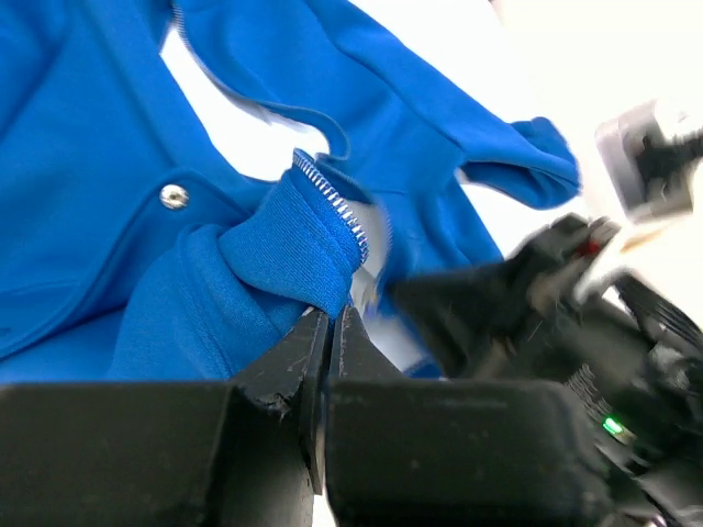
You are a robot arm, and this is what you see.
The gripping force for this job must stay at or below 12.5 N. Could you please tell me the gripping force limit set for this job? The gripping force limit is 12.5 N.
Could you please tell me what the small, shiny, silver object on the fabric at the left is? It looks like a metal snap or button.
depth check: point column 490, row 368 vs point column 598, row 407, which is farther Point column 490, row 368
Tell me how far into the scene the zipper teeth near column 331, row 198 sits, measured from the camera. About 14.6 cm
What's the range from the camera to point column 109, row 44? About 33.8 cm
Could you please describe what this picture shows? A black gripper pinches part of a blue zip-up garment lying on a white surface, with blurry dark robotic equipment on the right.
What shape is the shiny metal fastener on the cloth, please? It is round.
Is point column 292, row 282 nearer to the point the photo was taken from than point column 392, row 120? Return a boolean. True
